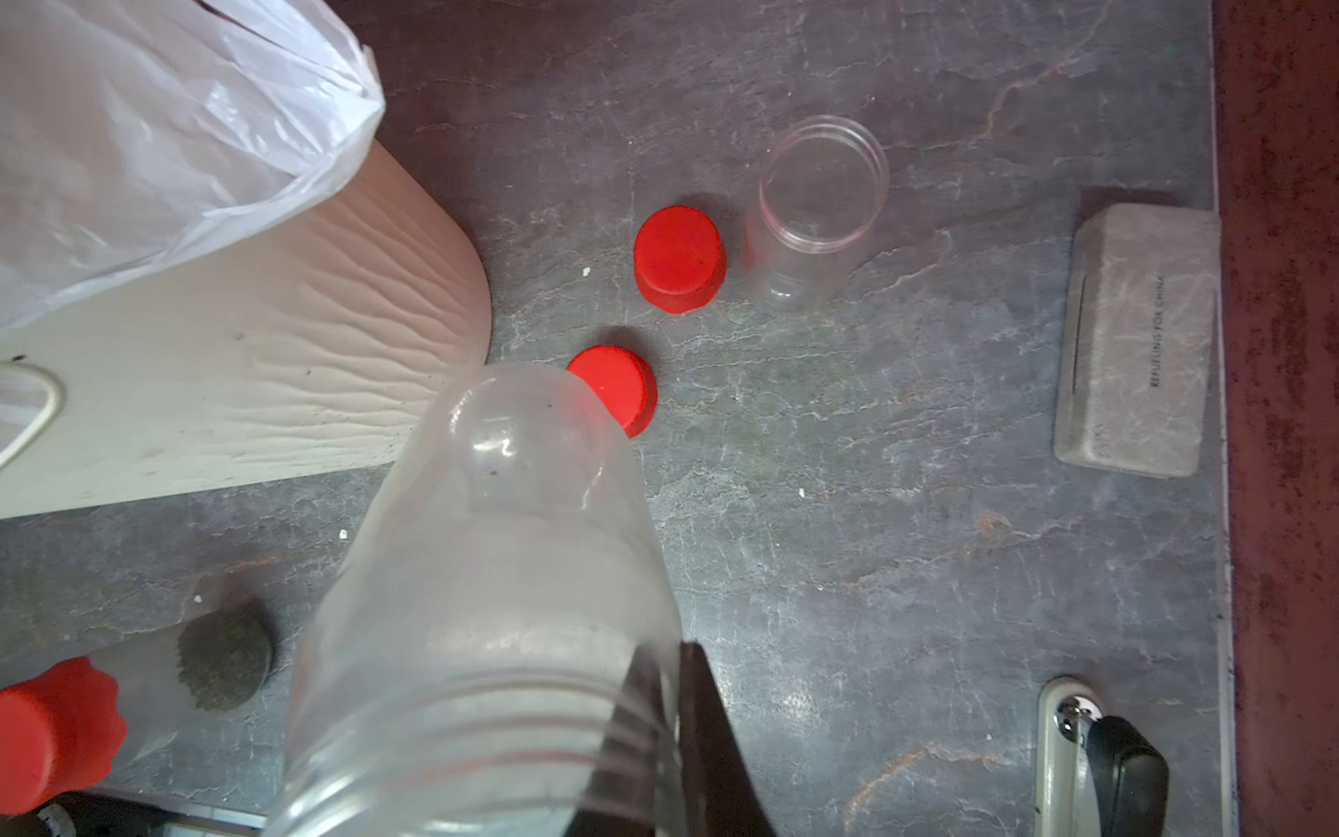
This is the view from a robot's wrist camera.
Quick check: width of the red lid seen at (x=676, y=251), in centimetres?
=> 6.6
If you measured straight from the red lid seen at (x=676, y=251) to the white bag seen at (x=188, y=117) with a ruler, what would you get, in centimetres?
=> 25.6
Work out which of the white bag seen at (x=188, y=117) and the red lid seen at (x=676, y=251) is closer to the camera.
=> white bag
